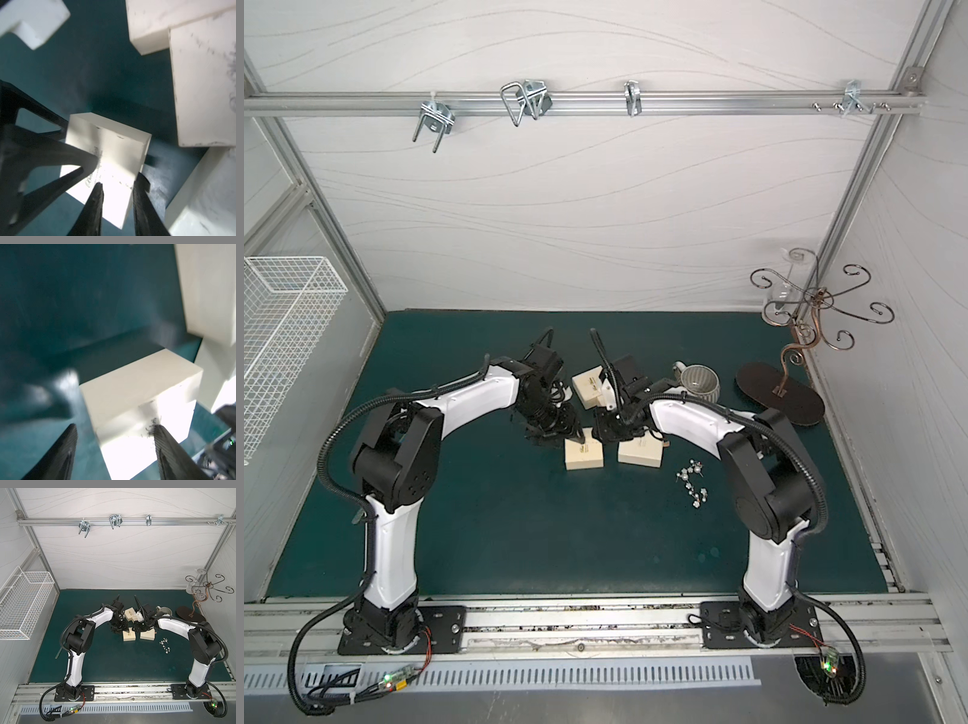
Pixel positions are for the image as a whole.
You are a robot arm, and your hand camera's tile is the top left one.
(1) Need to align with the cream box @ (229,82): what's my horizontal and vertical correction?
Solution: The end effector points straight at the cream box @ (229,82) after shifting 7.6 centimeters right and 6.8 centimeters up.
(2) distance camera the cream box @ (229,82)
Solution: The photo places the cream box @ (229,82) at a depth of 8.7 centimeters.
